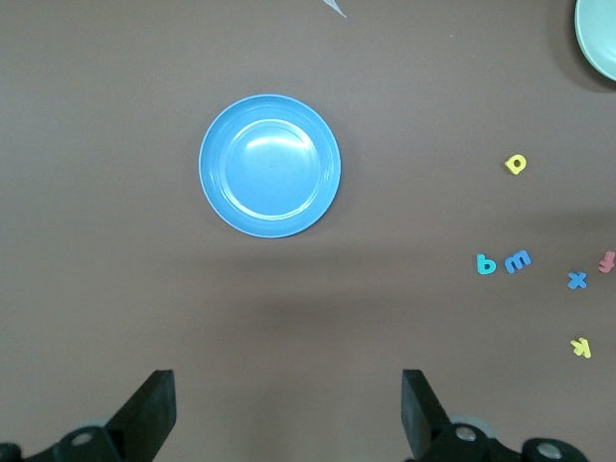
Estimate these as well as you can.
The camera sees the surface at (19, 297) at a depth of 59.6 cm.
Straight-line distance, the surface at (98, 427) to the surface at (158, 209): 49.8 cm.
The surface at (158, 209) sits 57.2 cm from the camera.
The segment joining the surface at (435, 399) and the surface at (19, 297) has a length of 68.0 cm.
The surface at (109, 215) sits 57.5 cm from the camera.
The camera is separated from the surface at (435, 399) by 12.4 cm.
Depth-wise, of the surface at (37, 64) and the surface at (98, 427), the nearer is the surface at (98, 427).
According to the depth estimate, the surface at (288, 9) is 52.7 cm from the camera.
